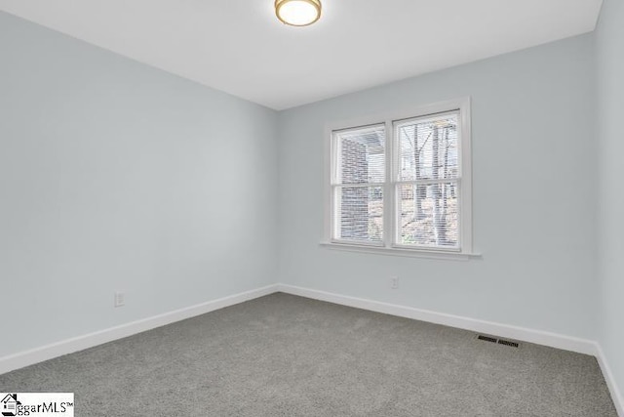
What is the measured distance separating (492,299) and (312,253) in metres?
2.13

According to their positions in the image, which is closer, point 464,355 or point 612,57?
point 612,57

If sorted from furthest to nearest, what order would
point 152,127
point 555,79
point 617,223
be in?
point 152,127
point 555,79
point 617,223

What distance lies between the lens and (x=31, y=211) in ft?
8.33

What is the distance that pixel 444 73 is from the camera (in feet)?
11.1

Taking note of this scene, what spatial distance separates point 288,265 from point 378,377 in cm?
252

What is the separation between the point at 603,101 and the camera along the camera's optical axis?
7.76 feet

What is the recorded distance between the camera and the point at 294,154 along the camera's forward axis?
15.1ft

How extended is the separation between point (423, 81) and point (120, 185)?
314 centimetres

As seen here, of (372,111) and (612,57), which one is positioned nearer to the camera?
(612,57)

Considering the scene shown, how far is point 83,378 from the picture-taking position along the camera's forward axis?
7.49 feet

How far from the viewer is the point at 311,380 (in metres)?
2.27

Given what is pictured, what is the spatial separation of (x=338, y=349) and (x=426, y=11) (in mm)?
2659

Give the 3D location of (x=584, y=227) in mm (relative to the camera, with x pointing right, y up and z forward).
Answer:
(2173, -148, 2693)

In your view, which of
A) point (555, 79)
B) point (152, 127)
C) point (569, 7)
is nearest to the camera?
point (569, 7)

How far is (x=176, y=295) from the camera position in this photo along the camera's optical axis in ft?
11.6

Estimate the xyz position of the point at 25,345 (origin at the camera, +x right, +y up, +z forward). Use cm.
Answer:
(-211, -101, 249)

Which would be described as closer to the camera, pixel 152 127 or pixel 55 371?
pixel 55 371

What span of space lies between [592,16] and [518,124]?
0.87 metres

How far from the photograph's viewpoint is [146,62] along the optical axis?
3.26 m

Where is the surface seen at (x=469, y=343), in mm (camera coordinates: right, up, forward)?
(1345, -1150, 2887)

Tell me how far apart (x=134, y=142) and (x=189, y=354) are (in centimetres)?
198

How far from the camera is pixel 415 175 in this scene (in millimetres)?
3625
